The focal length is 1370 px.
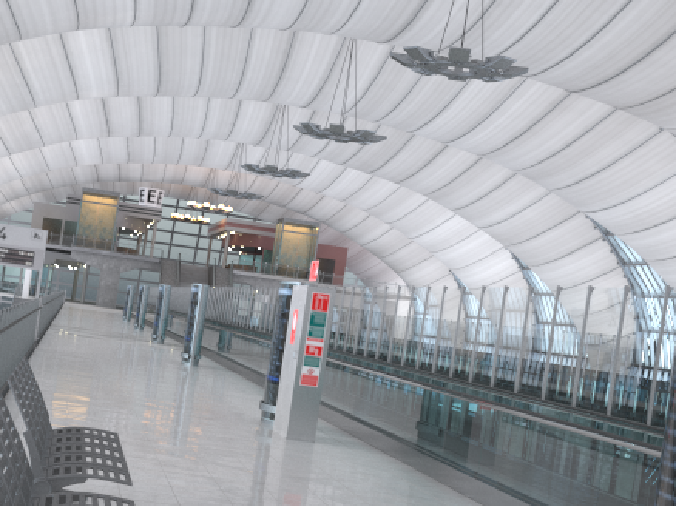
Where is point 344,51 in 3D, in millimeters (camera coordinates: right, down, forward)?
(263, -8965, 61632)

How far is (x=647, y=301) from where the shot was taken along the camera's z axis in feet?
44.5

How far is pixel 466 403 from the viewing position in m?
13.6

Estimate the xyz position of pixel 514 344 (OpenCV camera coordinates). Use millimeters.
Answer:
(2179, 1146, 17216)

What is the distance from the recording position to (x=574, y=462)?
1063 cm

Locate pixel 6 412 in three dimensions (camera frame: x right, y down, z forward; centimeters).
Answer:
(-151, 73, 613)

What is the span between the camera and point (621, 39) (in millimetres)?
46649

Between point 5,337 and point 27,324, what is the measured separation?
7758mm

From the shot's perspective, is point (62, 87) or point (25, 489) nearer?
point (25, 489)

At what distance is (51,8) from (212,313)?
14326 mm

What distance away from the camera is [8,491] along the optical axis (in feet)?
16.1

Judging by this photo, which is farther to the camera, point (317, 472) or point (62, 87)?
point (62, 87)

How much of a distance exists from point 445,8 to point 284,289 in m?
30.1

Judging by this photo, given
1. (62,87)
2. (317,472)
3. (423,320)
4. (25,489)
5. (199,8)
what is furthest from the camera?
(62,87)

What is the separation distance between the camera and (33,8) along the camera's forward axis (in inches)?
1760

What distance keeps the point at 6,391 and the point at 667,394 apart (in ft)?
26.5

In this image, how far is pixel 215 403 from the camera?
20093 mm

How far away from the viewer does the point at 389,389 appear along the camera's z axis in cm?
1676

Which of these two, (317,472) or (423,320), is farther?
(423,320)

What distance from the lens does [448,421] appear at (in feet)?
46.3

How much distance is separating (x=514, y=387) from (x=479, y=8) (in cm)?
3102

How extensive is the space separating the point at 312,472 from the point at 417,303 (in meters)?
9.62

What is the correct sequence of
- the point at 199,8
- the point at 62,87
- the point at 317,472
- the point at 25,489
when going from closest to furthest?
the point at 25,489 < the point at 317,472 < the point at 199,8 < the point at 62,87
